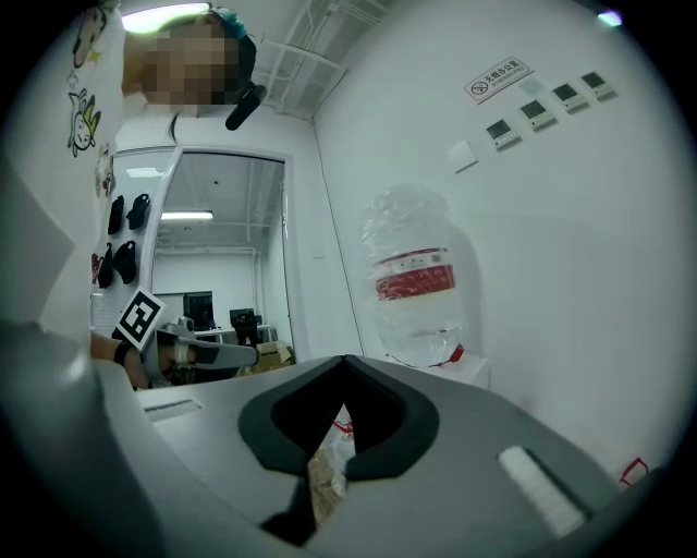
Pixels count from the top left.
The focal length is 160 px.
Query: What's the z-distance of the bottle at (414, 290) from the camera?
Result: 353 millimetres.
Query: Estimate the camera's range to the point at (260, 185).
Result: 2717 millimetres.
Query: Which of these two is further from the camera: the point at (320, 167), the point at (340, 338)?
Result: The point at (320, 167).
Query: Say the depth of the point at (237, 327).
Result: 3160 millimetres.
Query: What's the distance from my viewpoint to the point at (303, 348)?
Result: 991 millimetres.
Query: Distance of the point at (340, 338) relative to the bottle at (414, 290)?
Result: 826 millimetres.
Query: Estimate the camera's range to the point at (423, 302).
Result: 344 millimetres.
